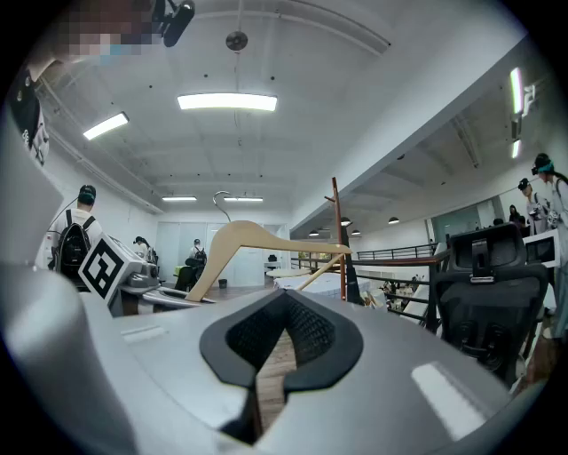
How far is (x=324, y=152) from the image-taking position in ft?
8.612

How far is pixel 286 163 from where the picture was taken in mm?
3660

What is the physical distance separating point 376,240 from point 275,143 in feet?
22.804

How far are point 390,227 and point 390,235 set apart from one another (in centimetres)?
36.6

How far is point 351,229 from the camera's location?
7372mm

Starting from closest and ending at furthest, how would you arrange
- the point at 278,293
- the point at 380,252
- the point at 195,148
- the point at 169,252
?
the point at 278,293 < the point at 195,148 < the point at 169,252 < the point at 380,252

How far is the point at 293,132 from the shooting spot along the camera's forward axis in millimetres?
2646

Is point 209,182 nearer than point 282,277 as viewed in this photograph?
No

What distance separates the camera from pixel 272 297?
0.094 metres

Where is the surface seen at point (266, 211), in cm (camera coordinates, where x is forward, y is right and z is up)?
(522.8, -86.7, 52.0)

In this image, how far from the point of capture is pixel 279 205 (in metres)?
5.351

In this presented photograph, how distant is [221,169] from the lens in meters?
3.732

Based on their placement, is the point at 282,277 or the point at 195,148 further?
the point at 195,148

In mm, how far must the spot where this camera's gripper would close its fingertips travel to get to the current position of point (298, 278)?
2168

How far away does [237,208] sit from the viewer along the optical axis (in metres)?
5.066

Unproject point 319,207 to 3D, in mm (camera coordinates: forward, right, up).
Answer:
(3018, 705, 384)

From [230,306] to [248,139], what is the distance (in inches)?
138.86

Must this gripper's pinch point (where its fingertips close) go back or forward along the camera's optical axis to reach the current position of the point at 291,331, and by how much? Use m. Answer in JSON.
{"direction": "back", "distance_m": 0.019}

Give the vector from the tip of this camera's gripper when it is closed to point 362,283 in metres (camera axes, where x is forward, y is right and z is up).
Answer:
(1.260, 0.870, -0.635)

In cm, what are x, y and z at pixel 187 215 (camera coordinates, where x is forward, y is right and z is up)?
(451.4, -396.8, 33.9)

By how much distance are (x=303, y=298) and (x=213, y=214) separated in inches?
219.64

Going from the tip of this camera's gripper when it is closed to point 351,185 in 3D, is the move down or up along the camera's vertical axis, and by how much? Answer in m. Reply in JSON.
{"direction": "up", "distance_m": 0.667}

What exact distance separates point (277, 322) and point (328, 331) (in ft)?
0.154

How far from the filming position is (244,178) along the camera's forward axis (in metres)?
4.260

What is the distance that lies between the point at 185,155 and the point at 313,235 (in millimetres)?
6692

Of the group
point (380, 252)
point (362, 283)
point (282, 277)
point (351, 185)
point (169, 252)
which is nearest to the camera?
point (362, 283)

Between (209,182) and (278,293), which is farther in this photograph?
(209,182)
